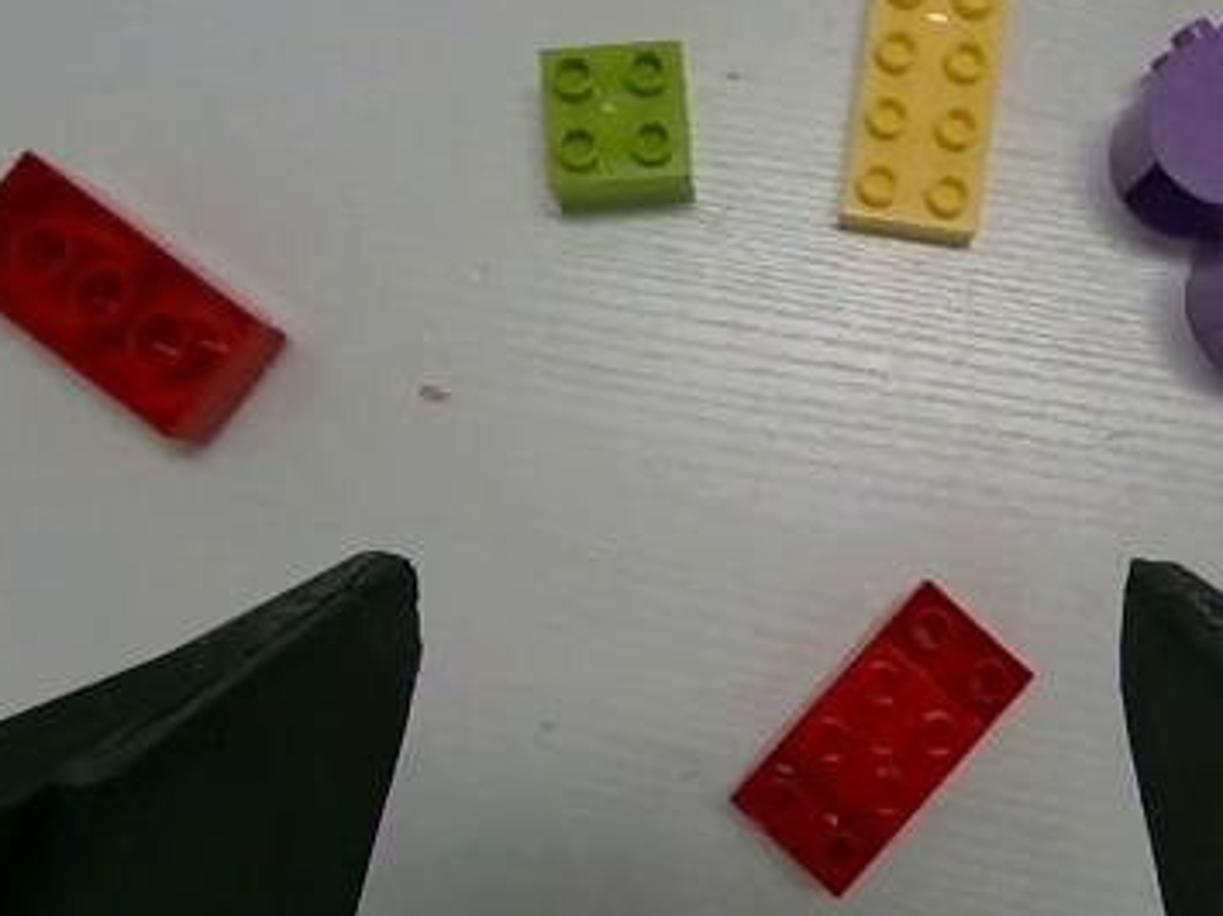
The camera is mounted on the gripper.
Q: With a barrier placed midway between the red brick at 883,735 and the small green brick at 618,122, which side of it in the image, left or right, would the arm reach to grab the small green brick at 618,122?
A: left
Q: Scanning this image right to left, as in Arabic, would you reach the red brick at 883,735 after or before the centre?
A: before
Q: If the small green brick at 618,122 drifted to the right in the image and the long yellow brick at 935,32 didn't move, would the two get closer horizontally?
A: yes
